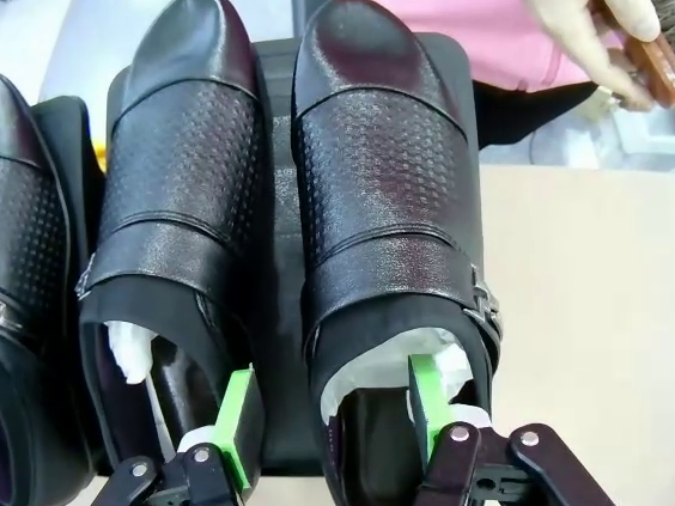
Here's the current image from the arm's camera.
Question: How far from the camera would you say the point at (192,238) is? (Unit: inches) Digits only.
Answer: 6.2

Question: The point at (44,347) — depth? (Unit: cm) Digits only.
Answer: 18.5

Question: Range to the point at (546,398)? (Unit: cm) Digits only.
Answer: 29.6

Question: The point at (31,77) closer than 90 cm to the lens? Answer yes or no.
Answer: no

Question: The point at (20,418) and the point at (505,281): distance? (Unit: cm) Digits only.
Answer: 32.8

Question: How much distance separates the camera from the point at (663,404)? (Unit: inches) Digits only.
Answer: 11.3

